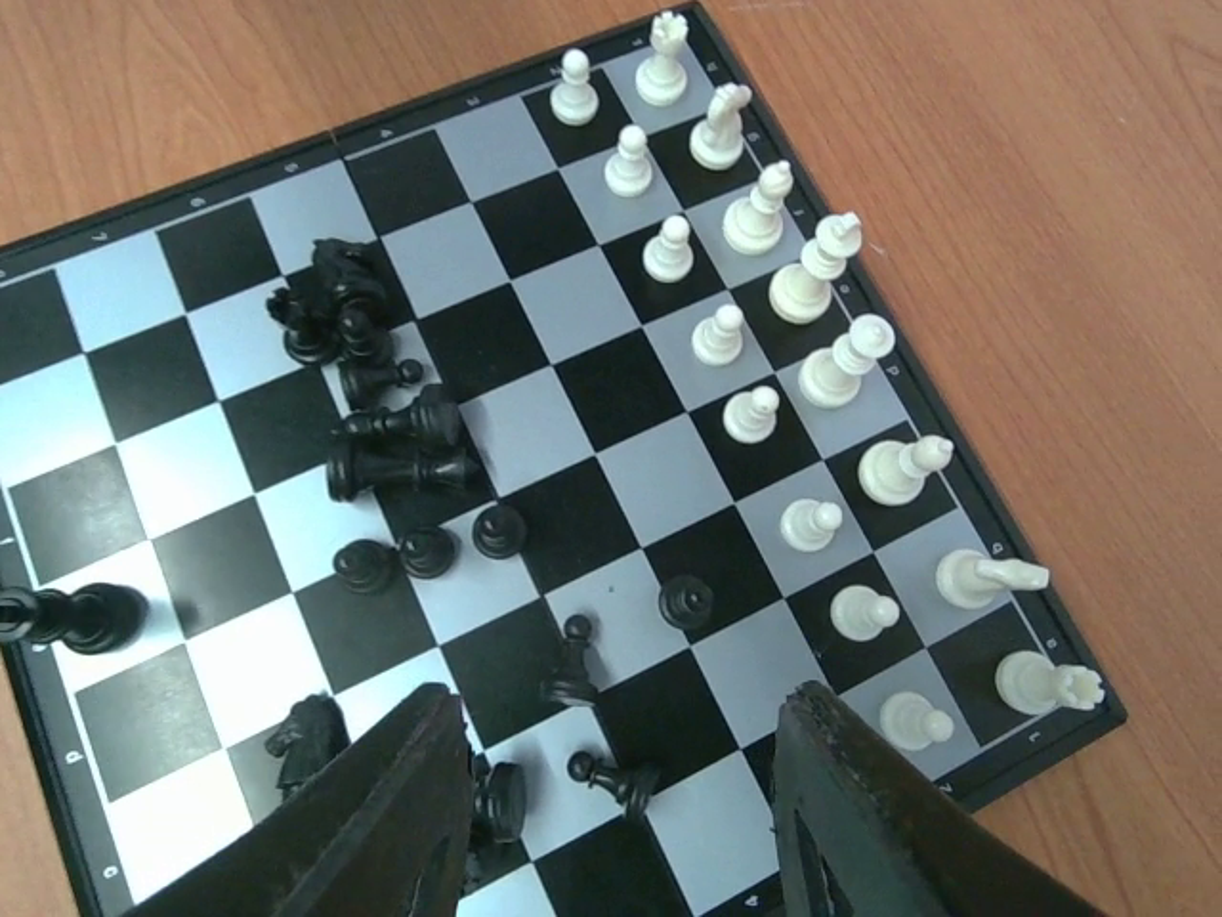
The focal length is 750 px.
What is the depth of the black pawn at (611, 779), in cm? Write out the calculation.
Physical size ≈ 2.3 cm
Opposite edges: (570, 762), (649, 796)
Size in pixels = sqrt((649 - 570)^2 + (796 - 762)^2) = 86 px
Distance from the camera = focal length * physical size / size in pixels = 750 * 2.3 / 86 = 20.1 cm
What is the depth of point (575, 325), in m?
0.24
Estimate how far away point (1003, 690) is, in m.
0.21
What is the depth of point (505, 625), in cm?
21.4
